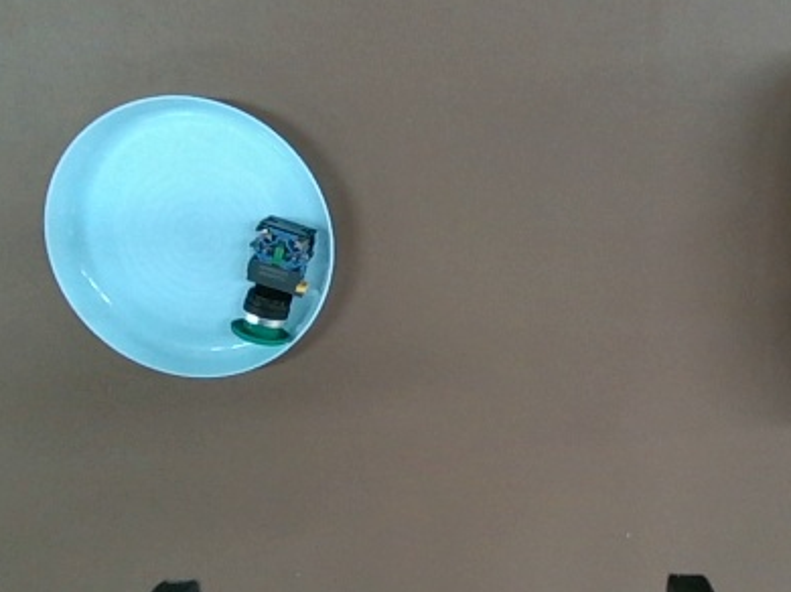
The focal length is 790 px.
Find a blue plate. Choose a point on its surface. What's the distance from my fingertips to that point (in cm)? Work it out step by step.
Where the fingertips would meet: at (439, 591), depth ~ 16.4 cm
Blue plate: at (161, 193), depth ~ 50.9 cm
Forward = object depth - fingertip depth = 50.9 - 16.4 = 34.5 cm
Right of the fingertips ~ -20.3 cm
Down from the fingertips ~ -12.8 cm
Straight-line distance = sqrt(forward**2 + right**2 + down**2) = sqrt(34.5**2 + (-20.3)**2 + (-12.8)**2) = 42.0 cm
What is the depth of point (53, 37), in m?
0.482
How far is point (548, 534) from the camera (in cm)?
57.9
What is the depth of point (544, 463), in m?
0.563
